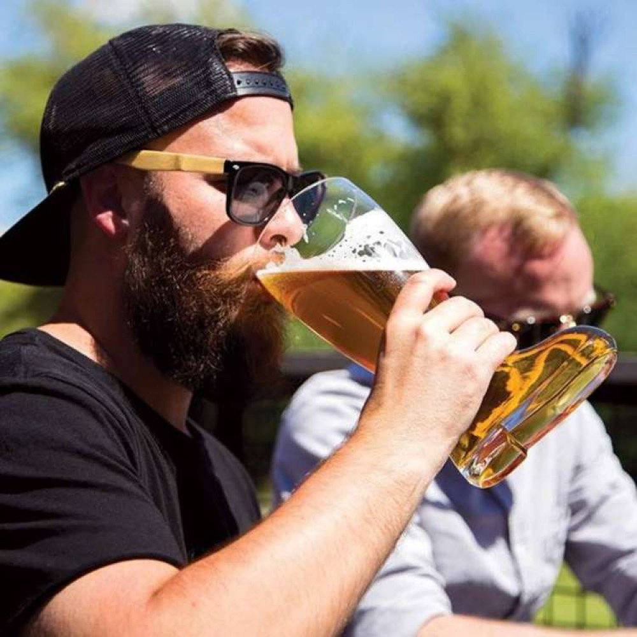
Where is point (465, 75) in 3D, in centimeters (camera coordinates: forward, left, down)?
(2467, -310, -511)

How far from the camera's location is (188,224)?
6.95 feet

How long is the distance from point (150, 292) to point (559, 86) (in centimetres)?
2402

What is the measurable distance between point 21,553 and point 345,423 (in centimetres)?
129

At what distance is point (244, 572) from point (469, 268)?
1784 millimetres

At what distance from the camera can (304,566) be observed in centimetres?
148

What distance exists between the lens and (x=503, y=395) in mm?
1808

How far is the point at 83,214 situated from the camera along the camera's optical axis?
2.27 meters

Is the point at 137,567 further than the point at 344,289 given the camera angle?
No

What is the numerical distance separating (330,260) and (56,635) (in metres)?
0.71

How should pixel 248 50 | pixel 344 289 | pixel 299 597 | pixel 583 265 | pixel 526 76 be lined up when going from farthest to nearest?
pixel 526 76
pixel 583 265
pixel 248 50
pixel 344 289
pixel 299 597

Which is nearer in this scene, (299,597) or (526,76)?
(299,597)

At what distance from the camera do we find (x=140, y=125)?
215cm

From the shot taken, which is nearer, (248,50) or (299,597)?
(299,597)

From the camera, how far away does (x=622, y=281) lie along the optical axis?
17188 mm

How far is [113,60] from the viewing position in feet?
7.28

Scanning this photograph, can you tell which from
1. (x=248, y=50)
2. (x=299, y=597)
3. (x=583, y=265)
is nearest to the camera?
(x=299, y=597)

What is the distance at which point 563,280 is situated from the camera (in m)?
3.20

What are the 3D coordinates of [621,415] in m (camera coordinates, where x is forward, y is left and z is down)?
(5.66, -1.46, 0.47)

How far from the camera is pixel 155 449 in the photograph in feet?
6.63

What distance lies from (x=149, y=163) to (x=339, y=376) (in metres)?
0.95

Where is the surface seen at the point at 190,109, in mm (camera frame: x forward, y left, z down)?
(2160, 236, -385)

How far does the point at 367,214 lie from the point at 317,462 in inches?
38.3
